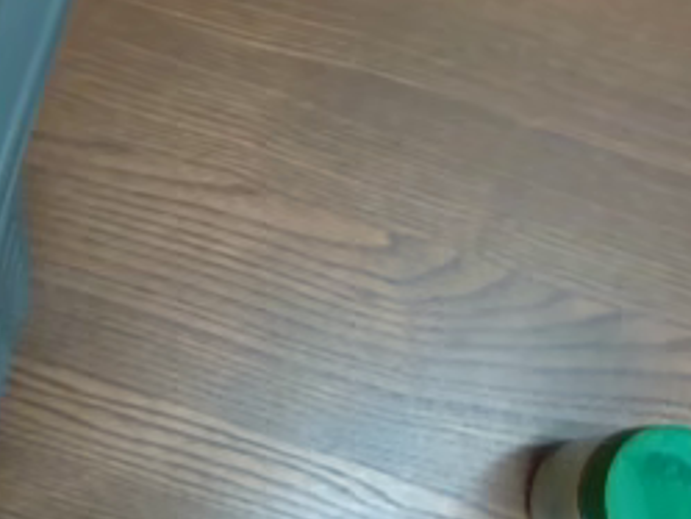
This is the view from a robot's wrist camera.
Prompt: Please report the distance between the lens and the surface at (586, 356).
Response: 0.489 m

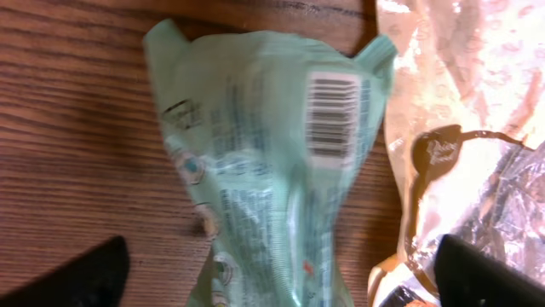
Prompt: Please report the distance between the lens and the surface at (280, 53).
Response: 0.086 m

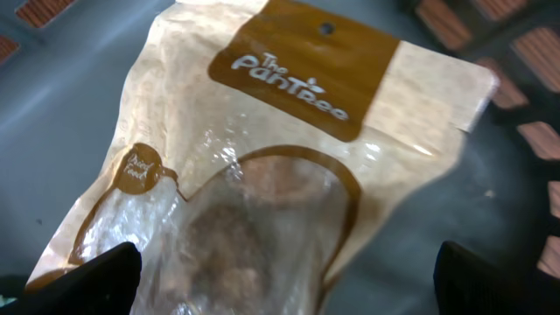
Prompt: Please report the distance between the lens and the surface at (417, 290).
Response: 0.142 m

